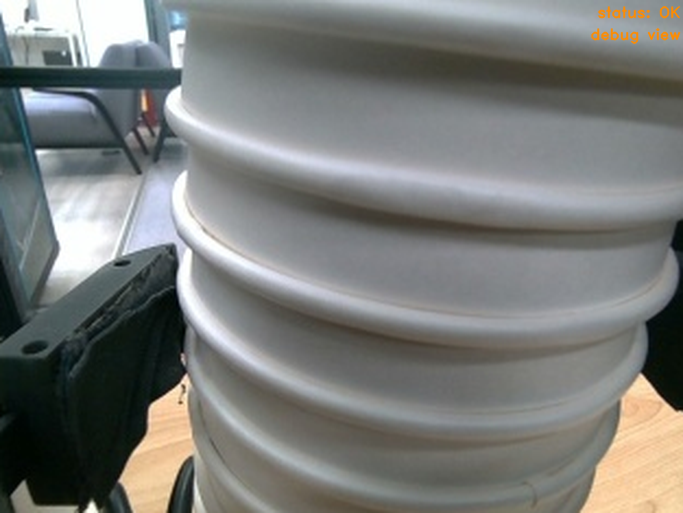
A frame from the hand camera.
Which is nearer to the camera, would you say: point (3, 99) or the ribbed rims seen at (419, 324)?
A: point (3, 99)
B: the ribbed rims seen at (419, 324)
B

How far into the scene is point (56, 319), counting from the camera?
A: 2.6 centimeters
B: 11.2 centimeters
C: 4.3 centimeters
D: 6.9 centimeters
D

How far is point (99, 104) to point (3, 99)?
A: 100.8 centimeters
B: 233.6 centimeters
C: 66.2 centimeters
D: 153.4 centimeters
D

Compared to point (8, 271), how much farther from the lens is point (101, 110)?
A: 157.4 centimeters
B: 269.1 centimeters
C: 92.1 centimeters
A

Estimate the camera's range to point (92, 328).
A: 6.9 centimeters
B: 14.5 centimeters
A

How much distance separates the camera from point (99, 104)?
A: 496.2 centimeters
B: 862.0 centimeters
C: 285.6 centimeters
C

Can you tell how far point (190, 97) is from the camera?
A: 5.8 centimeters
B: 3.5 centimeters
A

